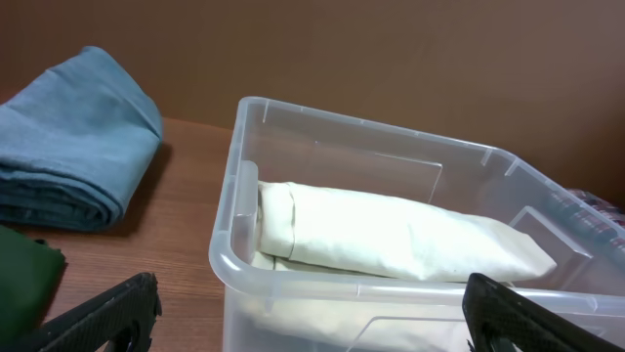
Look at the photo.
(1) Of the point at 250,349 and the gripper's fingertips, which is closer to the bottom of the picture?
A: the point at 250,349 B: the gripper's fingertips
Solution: A
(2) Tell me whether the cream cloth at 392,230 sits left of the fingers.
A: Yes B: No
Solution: B
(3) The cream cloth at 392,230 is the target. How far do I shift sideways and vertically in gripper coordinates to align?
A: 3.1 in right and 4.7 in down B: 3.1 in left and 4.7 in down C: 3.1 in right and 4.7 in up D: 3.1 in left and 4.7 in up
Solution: A
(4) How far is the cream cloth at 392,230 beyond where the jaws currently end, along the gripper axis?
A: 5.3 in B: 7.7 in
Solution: B
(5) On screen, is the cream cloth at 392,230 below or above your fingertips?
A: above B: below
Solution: A
